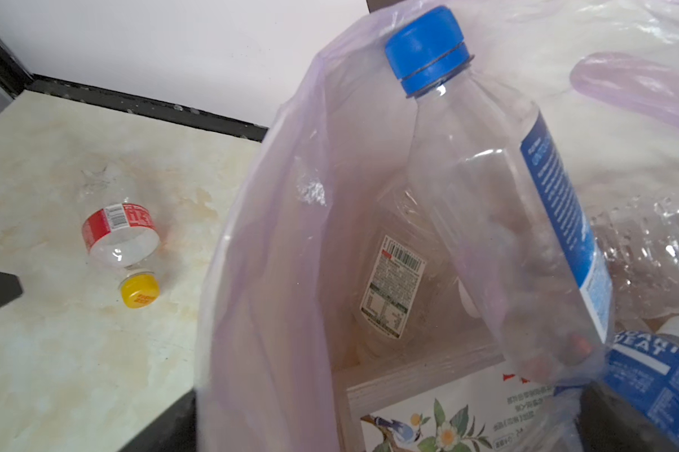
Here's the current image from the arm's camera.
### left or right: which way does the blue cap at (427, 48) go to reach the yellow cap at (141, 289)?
Left.

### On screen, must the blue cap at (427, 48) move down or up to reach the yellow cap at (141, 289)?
Down.

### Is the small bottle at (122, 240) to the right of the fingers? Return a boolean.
False

